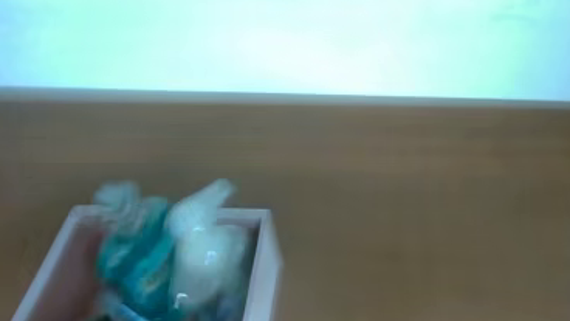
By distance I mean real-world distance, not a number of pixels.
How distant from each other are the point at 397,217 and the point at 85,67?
1.672 ft

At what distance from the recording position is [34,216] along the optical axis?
64.7 centimetres

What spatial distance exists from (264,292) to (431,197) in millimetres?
233

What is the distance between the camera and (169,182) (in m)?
0.656

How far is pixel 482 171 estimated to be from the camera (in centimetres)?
59.6

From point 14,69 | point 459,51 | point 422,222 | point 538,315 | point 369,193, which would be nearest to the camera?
point 538,315

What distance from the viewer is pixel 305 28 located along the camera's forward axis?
0.660m

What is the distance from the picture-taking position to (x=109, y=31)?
72.5 centimetres

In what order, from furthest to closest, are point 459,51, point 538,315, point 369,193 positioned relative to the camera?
1. point 459,51
2. point 369,193
3. point 538,315

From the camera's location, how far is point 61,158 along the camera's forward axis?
2.334 ft

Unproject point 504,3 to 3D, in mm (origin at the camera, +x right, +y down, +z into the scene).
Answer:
(267, -191, 578)

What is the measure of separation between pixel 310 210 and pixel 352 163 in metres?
0.087

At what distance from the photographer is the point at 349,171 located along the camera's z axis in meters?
0.627

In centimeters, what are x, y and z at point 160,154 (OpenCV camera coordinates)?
(-16.0, -0.8, 69.4)

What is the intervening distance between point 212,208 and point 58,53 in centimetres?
49.1

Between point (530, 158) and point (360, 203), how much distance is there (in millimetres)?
227

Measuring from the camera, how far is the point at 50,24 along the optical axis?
2.408 feet

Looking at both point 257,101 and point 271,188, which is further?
point 257,101

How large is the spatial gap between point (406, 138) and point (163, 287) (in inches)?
13.89

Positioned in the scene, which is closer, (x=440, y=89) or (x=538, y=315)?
(x=538, y=315)

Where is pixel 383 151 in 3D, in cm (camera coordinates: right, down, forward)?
(12.9, -1.2, 64.2)

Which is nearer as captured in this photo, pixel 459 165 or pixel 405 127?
pixel 459 165

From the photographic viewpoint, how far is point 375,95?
71.8 cm
